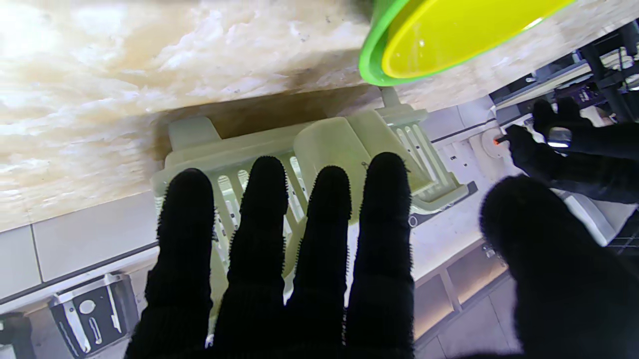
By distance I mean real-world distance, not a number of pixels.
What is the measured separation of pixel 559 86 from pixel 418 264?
1654 mm

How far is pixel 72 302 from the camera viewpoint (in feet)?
1.418

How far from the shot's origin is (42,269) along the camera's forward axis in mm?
425

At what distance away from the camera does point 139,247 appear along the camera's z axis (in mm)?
498

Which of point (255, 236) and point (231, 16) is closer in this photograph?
point (255, 236)

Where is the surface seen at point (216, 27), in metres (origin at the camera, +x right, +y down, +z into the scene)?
(-0.058, -0.095, 0.171)

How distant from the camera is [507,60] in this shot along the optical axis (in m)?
0.542

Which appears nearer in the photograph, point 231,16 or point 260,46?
point 231,16

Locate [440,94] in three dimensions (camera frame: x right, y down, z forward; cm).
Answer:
(30.1, -19.1, 61.9)

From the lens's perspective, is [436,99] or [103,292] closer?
[103,292]

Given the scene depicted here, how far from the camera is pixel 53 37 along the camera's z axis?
135 millimetres

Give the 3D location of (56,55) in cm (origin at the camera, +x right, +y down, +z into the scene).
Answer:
(-13.7, -6.7, 14.6)

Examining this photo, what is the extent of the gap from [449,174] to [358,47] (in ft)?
0.790

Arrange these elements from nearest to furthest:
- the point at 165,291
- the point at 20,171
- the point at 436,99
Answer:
the point at 165,291
the point at 20,171
the point at 436,99

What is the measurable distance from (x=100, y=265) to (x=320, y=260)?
52.6cm

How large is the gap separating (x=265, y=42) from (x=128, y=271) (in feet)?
1.592

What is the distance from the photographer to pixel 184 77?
0.209 meters

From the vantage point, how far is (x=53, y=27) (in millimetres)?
130

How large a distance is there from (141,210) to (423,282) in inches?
27.15

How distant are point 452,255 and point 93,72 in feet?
2.905

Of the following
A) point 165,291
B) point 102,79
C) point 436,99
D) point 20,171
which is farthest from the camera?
point 436,99

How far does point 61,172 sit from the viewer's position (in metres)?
0.289

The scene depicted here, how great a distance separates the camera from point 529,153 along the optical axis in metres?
0.262
